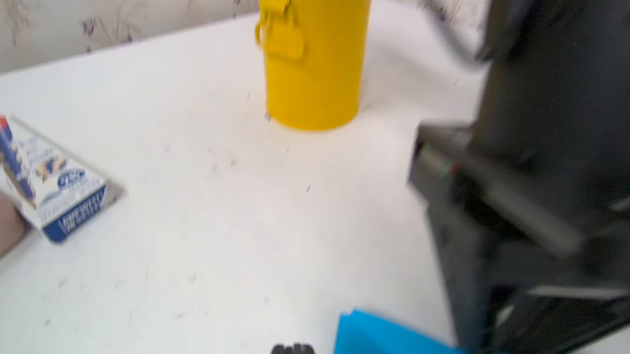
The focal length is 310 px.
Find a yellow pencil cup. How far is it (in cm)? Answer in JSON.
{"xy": [312, 6], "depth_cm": 21.0}
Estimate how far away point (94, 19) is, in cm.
43.3
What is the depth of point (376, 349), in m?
0.151
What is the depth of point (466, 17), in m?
0.469
